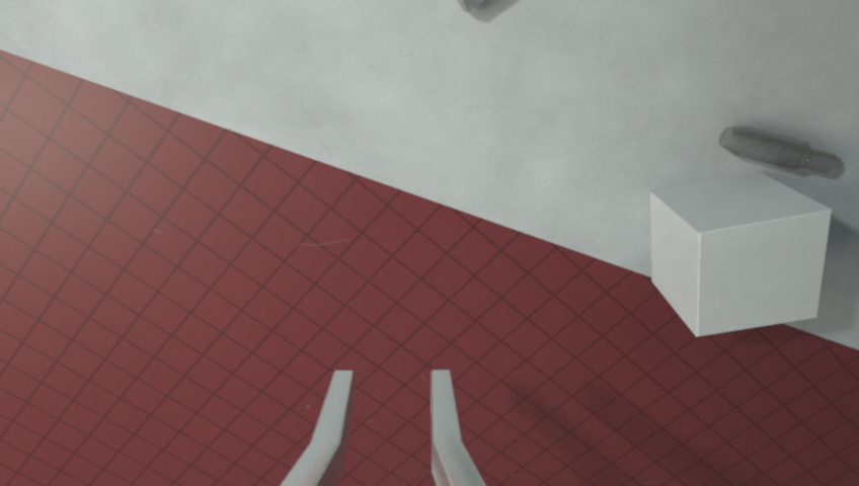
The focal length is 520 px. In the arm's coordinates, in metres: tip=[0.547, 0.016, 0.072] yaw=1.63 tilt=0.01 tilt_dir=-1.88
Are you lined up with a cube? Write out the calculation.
Cube: pixel (738, 252)
Where the gripper would land: (403, 273)
Error right in the picture ≈ 0.121 m
Error up in the picture ≈ 0.033 m
Picture right, in the arm's axes = (cos(yaw), sin(yaw)) = (cos(1.63), sin(1.63)) = (-0.059, 0.998)
Picture up, in the arm's axes = (-sin(yaw), cos(yaw)) = (-0.998, -0.059)
Move = error right · picture right + error up · picture up = 0.121 · (-0.059, 0.998) + 0.033 · (-0.998, -0.059) = (-0.040, 0.119) m
New position = tip + move = (0.547, 0.016) + (-0.040, 0.119) = (0.507, 0.135) m
Distance to move = √((-0.040)² + 0.119²) = 0.126 m
Lined up (within 0.02 m)? 0.126 ≥ 0.02, so no
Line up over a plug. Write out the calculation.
Plug: pixel (776, 149)
Where the gripper would land: (403, 273)
Error right in the picture ≈ 0.147 m
Error up in the picture ≈ 0.061 m
Picture right, in the arm's axes = (cos(yaw), sin(yaw)) = (cos(1.63), sin(1.63)) = (-0.059, 0.998)
Picture up, in the arm's axes = (-sin(yaw), cos(yaw)) = (-0.998, -0.059)
Move = error right · picture right + error up · picture up = 0.147 · (-0.059, 0.998) + 0.061 · (-0.998, -0.059) = (-0.070, 0.143) m
New position = tip + move = (0.547, 0.016) + (-0.070, 0.143) = (0.477, 0.159) m
Distance to move = √((-0.070)² + 0.143²) = 0.159 m
Lined up before moving (within 0.02 m)? 0.159 ≥ 0.02, so no
